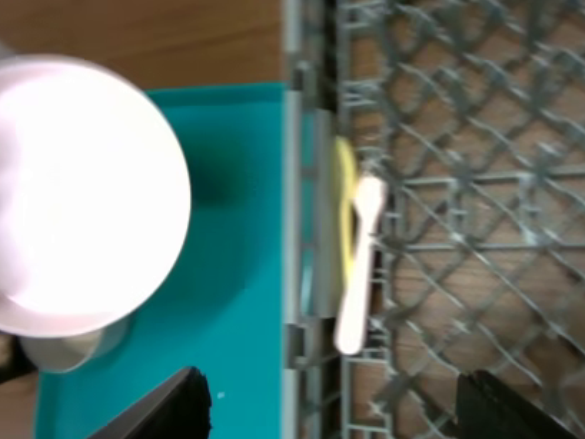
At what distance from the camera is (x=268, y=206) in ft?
1.437

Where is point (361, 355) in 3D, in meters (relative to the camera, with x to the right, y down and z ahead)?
(0.056, 0.110, 0.370)

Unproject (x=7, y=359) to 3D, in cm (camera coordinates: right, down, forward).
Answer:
(-31.3, 15.6, 53.7)

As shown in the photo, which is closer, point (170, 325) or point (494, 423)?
point (494, 423)

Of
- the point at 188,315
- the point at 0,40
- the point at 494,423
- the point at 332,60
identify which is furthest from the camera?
the point at 0,40

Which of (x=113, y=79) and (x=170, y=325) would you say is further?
(x=170, y=325)

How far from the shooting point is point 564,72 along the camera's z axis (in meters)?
0.326

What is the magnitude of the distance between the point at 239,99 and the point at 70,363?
310mm

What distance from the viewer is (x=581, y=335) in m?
0.308

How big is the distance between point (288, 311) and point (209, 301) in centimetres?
16.5

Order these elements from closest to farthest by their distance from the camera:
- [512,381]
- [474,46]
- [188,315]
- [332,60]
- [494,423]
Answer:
[494,423] → [512,381] → [474,46] → [332,60] → [188,315]

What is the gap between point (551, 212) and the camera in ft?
1.062

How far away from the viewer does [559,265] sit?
320 mm

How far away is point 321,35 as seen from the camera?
365 mm

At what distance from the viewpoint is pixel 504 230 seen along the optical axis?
337 millimetres

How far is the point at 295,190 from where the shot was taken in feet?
1.041

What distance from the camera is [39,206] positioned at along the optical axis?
0.351m

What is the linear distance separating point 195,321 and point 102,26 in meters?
0.368

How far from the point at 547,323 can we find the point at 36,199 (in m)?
0.379

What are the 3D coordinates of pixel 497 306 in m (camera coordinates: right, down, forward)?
(0.154, 0.066, 0.336)

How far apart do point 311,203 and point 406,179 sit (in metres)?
0.089

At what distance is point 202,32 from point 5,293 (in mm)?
315
